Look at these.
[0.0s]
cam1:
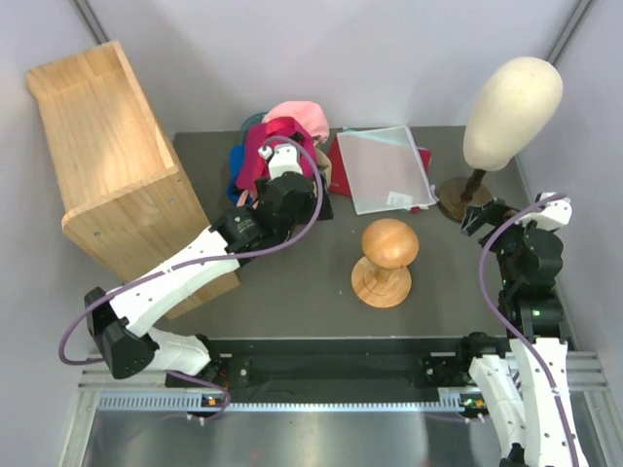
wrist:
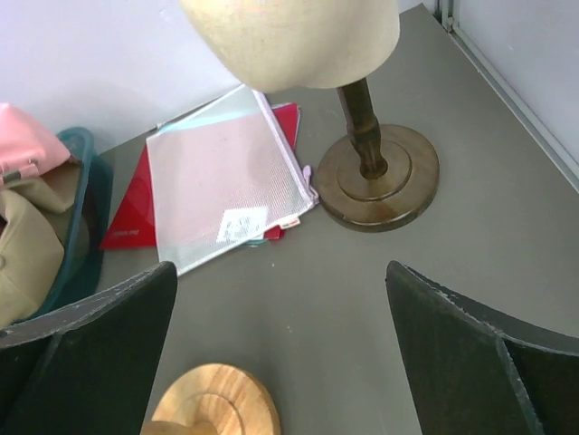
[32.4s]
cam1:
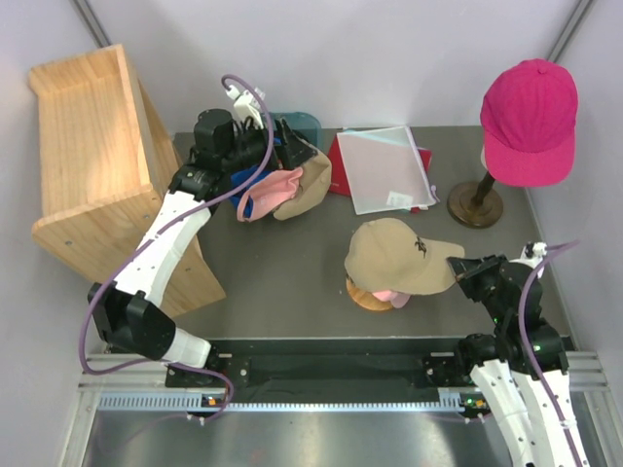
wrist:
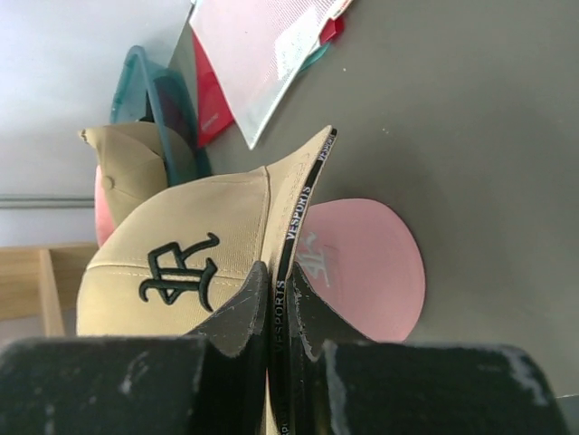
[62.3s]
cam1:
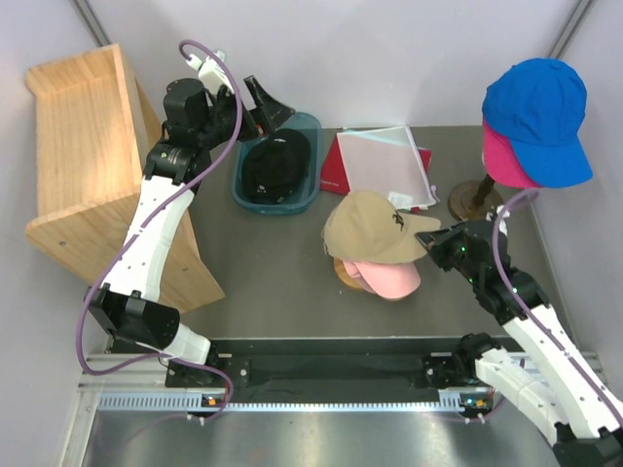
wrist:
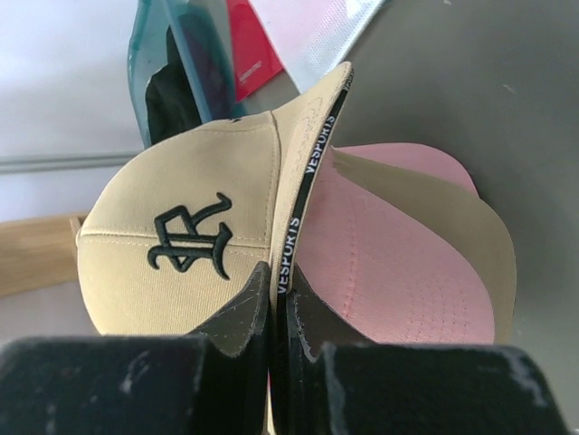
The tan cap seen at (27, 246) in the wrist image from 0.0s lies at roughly 40.0 cm from the camera.
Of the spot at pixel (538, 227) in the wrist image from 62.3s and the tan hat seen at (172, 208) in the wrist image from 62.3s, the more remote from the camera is the spot at pixel (538, 227) in the wrist image from 62.3s.
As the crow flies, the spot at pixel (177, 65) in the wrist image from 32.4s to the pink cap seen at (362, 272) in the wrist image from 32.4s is 57.3 cm.
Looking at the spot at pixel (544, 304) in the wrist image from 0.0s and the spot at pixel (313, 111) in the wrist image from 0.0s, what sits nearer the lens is the spot at pixel (544, 304) in the wrist image from 0.0s.
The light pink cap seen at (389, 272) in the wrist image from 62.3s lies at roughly 18.2 cm from the camera.
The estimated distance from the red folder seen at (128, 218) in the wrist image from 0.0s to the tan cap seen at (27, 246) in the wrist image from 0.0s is 19.3 cm.
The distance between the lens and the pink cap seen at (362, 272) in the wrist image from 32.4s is 32.4 cm.
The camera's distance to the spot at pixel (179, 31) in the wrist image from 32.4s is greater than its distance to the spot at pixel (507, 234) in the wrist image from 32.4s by 41.5 cm.
